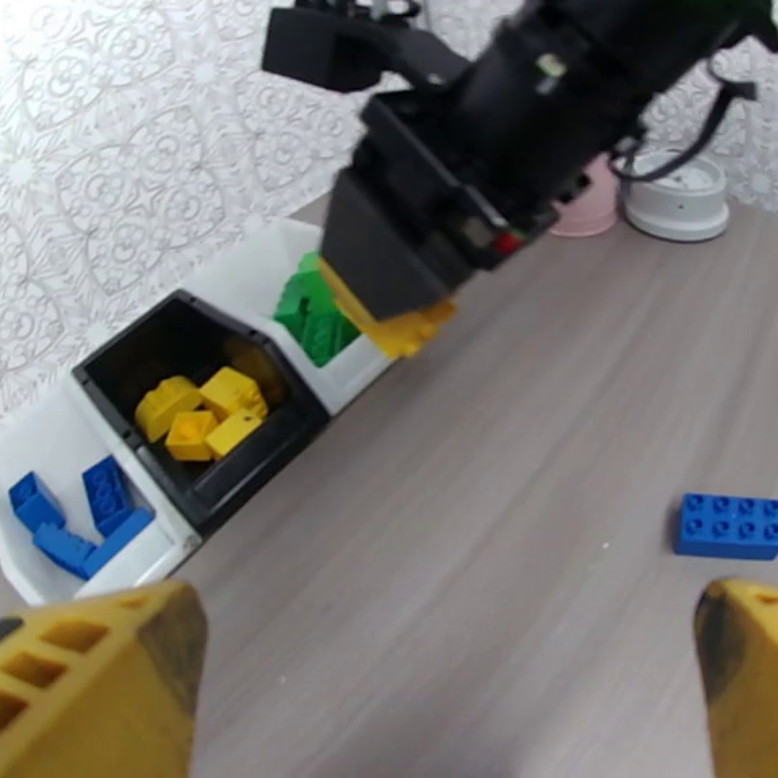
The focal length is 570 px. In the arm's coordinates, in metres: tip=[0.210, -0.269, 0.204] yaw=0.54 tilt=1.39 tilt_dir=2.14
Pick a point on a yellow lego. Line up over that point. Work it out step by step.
Yellow lego: pixel (230, 391)
Where the gripper would land: (498, 769)
Offset right in the picture ≈ -0.177 m
Offset up in the picture ≈ 0.253 m
Picture right, in the arm's axes = (cos(yaw), sin(yaw)) = (cos(0.54), sin(0.54)) = (0.858, 0.514)
Picture up, in the arm's axes = (-sin(yaw), cos(yaw)) = (-0.514, 0.858)
Move = offset right * picture right + offset up * picture up = -0.177 * (0.858, 0.514) + 0.253 * (-0.514, 0.858) = (-0.282, 0.126) m
New position = tip + move = (0.210, -0.269) + (-0.282, 0.126) = (-0.072, -0.143) m
Distance to move = sqrt((-0.282)^2 + 0.126^2) = 0.309 m
Lined up to begin with (within 0.02 m)? 0.309 >= 0.02, so no
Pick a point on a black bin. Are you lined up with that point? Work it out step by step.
Black bin: pixel (184, 336)
Where the gripper would land: (498, 769)
Offset right in the picture ≈ -0.237 m
Offset up in the picture ≈ 0.316 m
Picture right, in the arm's axes = (cos(yaw), sin(yaw)) = (cos(0.54), sin(0.54)) = (0.858, 0.514)
Picture up, in the arm's axes = (-sin(yaw), cos(yaw)) = (-0.514, 0.858)
Move = offset right * picture right + offset up * picture up = -0.237 * (0.858, 0.514) + 0.316 * (-0.514, 0.858) = (-0.366, 0.149) m
New position = tip + move = (0.210, -0.269) + (-0.366, 0.149) = (-0.156, -0.120) m
Distance to move = sqrt((-0.366)^2 + 0.149^2) = 0.395 m
Lined up (within 0.02 m)? 0.395 >= 0.02, so no
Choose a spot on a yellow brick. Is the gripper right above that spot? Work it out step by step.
Yellow brick: pixel (184, 442)
Where the gripper would land: (498, 769)
Offset right in the picture ≈ -0.211 m
Offset up in the picture ≈ 0.215 m
Picture right, in the arm's axes = (cos(yaw), sin(yaw)) = (cos(0.54), sin(0.54)) = (0.858, 0.514)
Picture up, in the arm's axes = (-sin(yaw), cos(yaw)) = (-0.514, 0.858)
Move = offset right * picture right + offset up * picture up = -0.211 * (0.858, 0.514) + 0.215 * (-0.514, 0.858) = (-0.292, 0.076) m
New position = tip + move = (0.210, -0.269) + (-0.292, 0.076) = (-0.082, -0.193) m
Distance to move = sqrt((-0.292)^2 + 0.076^2) = 0.302 m
Lined up (within 0.02 m)? 0.302 >= 0.02, so no
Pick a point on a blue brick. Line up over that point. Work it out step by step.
Blue brick: pixel (717, 526)
Where the gripper would land: (498, 769)
Offset right in the picture ≈ 0.129 m
Offset up in the picture ≈ 0.109 m
Picture right, in the arm's axes = (cos(yaw), sin(yaw)) = (cos(0.54), sin(0.54)) = (0.858, 0.514)
Picture up, in the arm's axes = (-sin(yaw), cos(yaw)) = (-0.514, 0.858)
Move = offset right * picture right + offset up * picture up = 0.129 * (0.858, 0.514) + 0.109 * (-0.514, 0.858) = (0.055, 0.160) m
New position = tip + move = (0.210, -0.269) + (0.055, 0.160) = (0.265, -0.109) m
Distance to move = sqrt(0.055^2 + 0.160^2) = 0.169 m
Lined up to begin with (within 0.02 m)? 0.169 >= 0.02, so no
